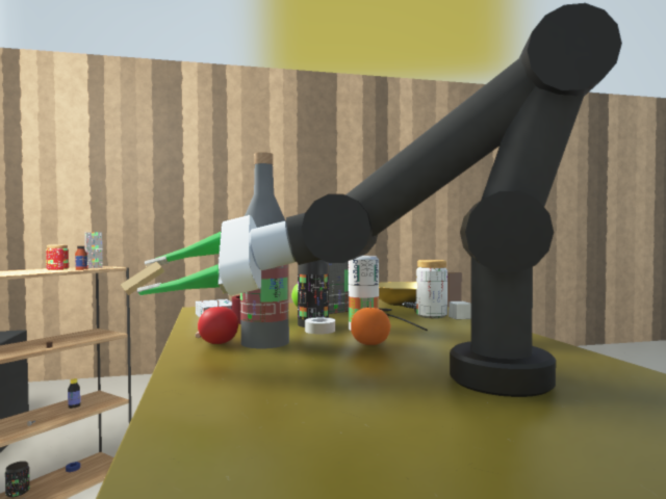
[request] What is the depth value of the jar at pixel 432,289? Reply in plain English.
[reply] Approximately 92.7 centimeters.
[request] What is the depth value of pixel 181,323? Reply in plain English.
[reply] Approximately 88.8 centimeters.
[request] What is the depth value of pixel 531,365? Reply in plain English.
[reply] Approximately 48.0 centimeters.
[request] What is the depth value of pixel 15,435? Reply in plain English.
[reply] Approximately 177.9 centimeters.
